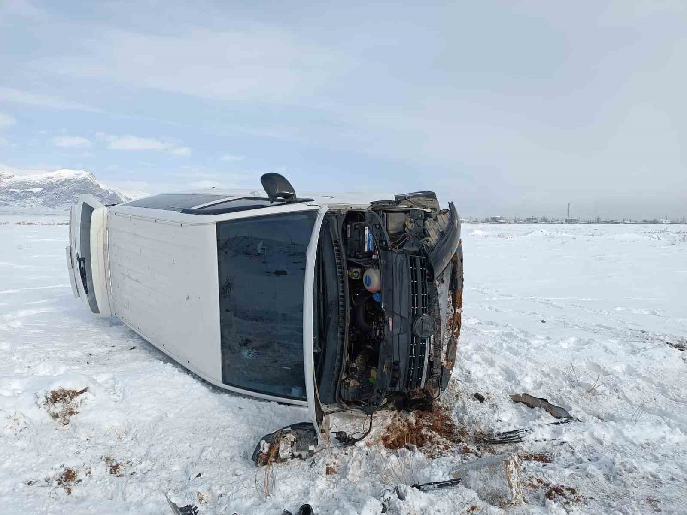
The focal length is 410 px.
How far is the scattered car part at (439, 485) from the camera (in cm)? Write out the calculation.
Edge pixels: (412, 488), (461, 480)
True size ≈ 32.8 cm
Apparent size = √((461 − 412)² + (488 − 480)²) = 50 px
Depth = focal length × true size ÷ apparent size = 410 × 32.8 ÷ 50 = 269.0 cm
